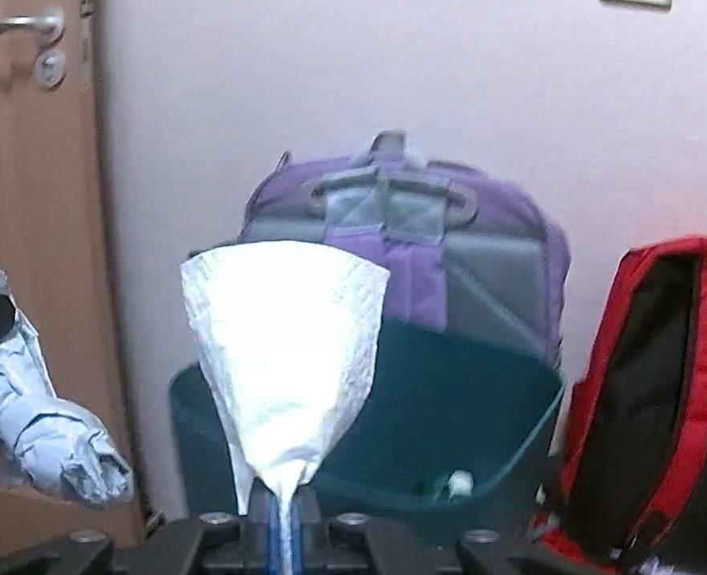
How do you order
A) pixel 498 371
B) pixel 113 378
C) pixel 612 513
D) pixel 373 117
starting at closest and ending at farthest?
pixel 498 371 < pixel 612 513 < pixel 373 117 < pixel 113 378

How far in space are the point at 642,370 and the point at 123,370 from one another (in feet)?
2.589

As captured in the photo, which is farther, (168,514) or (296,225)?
(168,514)

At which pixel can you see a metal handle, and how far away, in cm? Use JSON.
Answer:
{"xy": [16, 25], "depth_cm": 65.2}

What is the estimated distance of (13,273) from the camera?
0.809 meters

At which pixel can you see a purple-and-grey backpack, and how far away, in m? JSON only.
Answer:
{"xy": [403, 255], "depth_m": 0.496}

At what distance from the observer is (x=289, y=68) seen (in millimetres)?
715

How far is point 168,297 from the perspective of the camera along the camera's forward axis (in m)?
0.877

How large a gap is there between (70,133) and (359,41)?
0.404 metres

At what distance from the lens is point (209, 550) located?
90mm

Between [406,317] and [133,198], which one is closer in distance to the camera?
[406,317]

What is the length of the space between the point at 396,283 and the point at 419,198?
7.4 centimetres

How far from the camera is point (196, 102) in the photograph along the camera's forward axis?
0.773 m

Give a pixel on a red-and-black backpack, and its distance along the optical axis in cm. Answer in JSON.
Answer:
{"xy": [695, 400], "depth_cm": 52.4}

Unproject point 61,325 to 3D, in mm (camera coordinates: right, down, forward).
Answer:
(-438, 50, 822)

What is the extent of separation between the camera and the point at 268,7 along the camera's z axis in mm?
700

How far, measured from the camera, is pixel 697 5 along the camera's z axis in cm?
51.7

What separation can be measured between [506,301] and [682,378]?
0.225m

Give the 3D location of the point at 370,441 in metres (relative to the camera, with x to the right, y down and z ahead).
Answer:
(0.016, 0.135, 0.518)

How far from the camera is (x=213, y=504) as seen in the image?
0.317 metres
